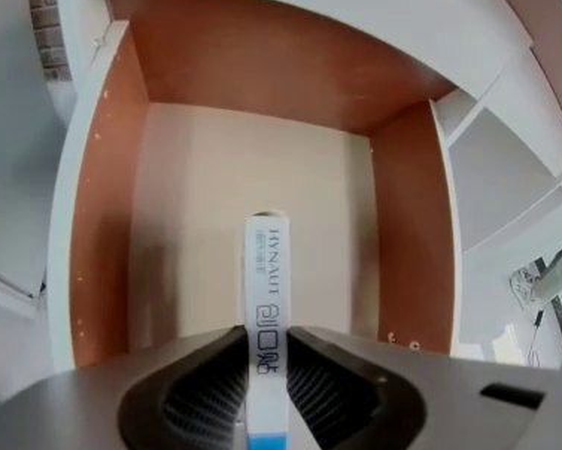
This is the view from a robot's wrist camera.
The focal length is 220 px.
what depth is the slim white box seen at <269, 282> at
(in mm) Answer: Roughly 103 mm from the viewpoint.
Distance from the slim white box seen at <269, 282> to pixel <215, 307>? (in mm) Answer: Approximately 110 mm.
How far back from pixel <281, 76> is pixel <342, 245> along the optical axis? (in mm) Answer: Close to 61 mm.
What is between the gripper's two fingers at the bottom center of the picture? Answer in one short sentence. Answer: It is a slim white box with dark printed lettering and a blue end.
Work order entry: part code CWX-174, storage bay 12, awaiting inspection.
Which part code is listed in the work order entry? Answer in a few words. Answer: CWX-174
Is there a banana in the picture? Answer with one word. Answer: No
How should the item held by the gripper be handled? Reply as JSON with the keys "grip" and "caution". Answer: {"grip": "light, even pressure on both long sides", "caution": "avoid squeezing hard, as the packaging could crush"}
